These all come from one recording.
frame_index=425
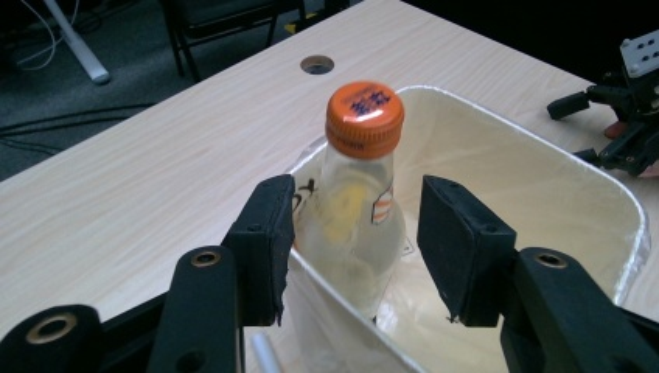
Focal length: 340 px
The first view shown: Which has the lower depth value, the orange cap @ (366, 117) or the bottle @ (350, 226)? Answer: The orange cap.
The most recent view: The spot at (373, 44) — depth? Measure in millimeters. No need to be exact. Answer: 522 millimetres.
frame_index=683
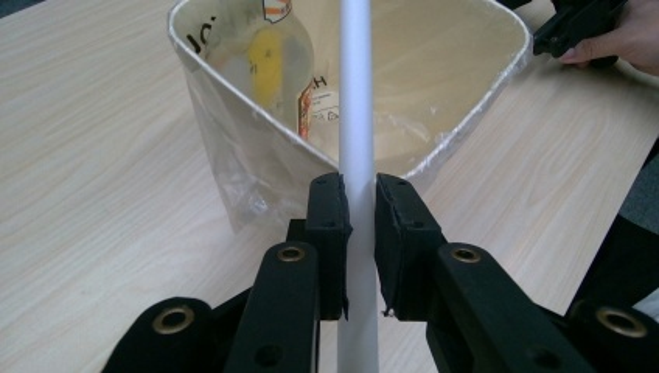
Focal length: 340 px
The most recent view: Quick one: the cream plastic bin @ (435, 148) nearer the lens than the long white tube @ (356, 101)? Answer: No.
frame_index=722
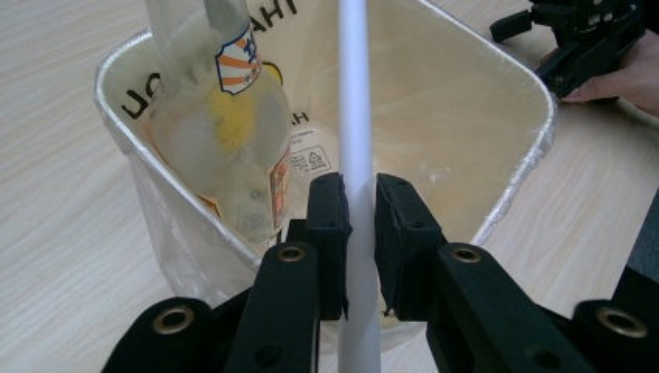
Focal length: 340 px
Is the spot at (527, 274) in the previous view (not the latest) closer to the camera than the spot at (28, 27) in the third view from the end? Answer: Yes.
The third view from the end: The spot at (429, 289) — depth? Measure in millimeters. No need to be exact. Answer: 285 millimetres.
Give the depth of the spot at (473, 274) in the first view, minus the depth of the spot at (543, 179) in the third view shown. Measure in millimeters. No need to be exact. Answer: -242 millimetres.
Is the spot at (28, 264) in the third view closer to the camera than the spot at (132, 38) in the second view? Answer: Yes.
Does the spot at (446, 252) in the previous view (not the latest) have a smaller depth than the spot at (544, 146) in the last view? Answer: Yes.
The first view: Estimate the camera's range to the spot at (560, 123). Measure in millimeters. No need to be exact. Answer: 423 millimetres.
